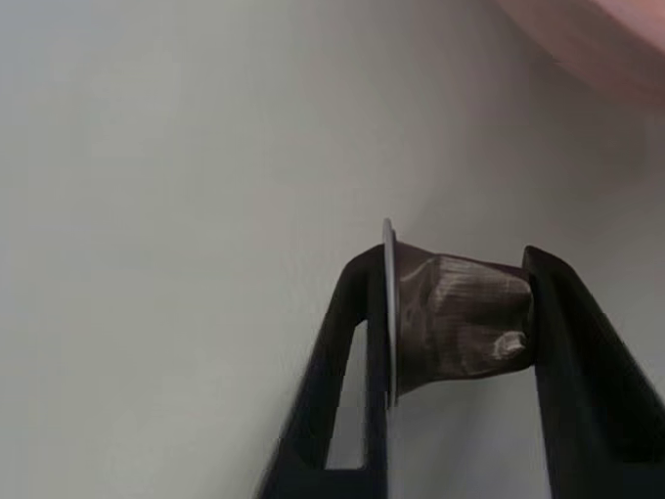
The photo places the coffee capsule near (458, 319) at a depth of 0.11 metres.
Of the point at (258, 14) and the pink bowl near (608, 46), the camera is closer to the pink bowl near (608, 46).
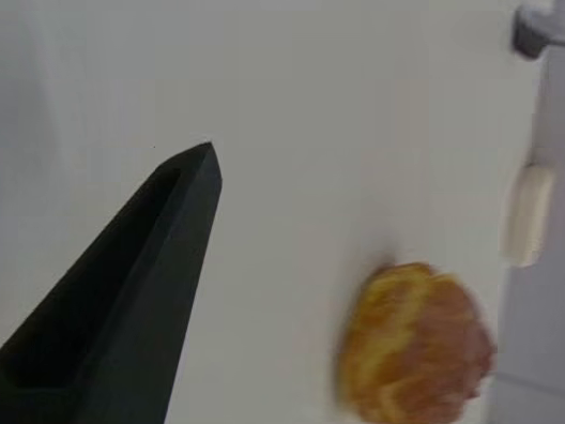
The photo places the point at (291, 31) at a depth of 0.19 metres.
Of the point at (519, 200) and the point at (335, 231), the camera is closer to the point at (335, 231).
